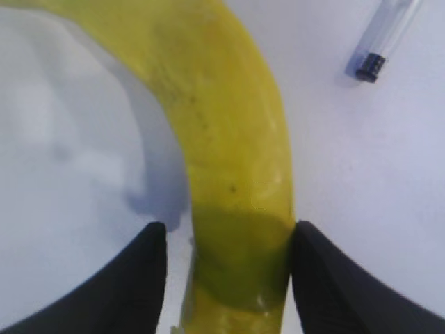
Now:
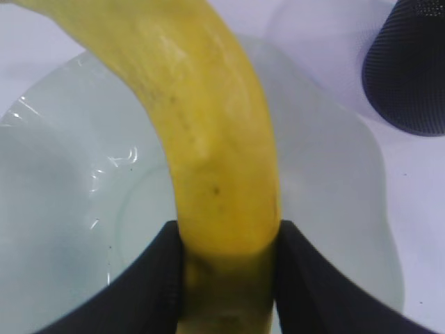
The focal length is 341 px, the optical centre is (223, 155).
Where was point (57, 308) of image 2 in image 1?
out of view
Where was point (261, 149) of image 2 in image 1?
moved
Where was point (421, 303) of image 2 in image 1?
out of view
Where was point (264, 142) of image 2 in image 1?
moved
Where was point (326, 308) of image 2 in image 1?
on the gripper
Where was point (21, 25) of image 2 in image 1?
out of view
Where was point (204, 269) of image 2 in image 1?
moved
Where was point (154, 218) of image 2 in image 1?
out of view
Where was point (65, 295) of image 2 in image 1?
out of view
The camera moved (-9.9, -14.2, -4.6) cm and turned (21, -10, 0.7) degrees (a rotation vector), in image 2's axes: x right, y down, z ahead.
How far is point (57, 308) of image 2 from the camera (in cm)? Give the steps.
Match in image 1: out of view, so can't triangulate
Depth ≈ 18.5 cm
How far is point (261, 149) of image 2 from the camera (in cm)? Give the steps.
Match in image 1: it moved, so can't triangulate
Depth ≈ 9.4 cm
